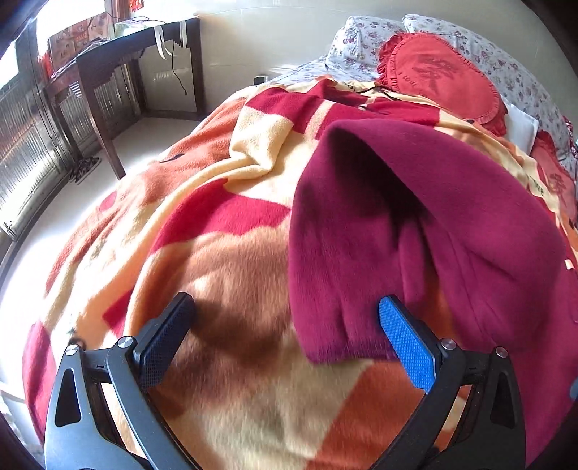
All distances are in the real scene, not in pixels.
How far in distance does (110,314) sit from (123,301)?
0.01m

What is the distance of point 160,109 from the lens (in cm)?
147.2

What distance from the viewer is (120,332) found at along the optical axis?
10.0 cm

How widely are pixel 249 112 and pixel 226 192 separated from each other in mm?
102

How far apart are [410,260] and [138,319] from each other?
167 mm

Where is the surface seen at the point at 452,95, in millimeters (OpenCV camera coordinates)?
(443, -373, 375)

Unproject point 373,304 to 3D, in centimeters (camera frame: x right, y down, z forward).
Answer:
(4.9, 3.8, 11.3)

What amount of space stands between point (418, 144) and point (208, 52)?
1.58m

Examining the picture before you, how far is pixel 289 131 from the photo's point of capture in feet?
0.66

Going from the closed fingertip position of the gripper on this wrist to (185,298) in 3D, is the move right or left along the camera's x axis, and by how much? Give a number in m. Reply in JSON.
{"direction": "left", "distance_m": 0.050}

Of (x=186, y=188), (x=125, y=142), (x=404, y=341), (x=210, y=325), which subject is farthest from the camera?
(x=125, y=142)

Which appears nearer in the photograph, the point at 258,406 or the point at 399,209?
the point at 258,406

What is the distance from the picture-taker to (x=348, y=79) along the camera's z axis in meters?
0.55

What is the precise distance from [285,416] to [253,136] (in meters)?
0.22

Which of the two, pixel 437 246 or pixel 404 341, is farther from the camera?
pixel 437 246

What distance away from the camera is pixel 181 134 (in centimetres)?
126.6

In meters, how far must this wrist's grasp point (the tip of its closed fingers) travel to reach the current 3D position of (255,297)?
0.02

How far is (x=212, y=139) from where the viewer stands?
22.4cm

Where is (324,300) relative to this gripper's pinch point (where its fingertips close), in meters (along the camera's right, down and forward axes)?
(0.021, 0.000, -0.018)

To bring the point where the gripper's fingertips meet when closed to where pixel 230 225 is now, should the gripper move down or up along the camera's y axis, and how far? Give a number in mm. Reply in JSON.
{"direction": "up", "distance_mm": 42}

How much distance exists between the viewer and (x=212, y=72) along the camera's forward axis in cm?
114.2

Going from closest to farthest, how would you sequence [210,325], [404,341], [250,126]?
[404,341], [210,325], [250,126]

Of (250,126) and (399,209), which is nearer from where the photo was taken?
(399,209)

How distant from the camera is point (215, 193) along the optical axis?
167 millimetres

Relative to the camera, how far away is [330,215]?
0.443ft

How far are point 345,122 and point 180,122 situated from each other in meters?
1.71

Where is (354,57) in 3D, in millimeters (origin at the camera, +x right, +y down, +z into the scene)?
(239, -623, 563)
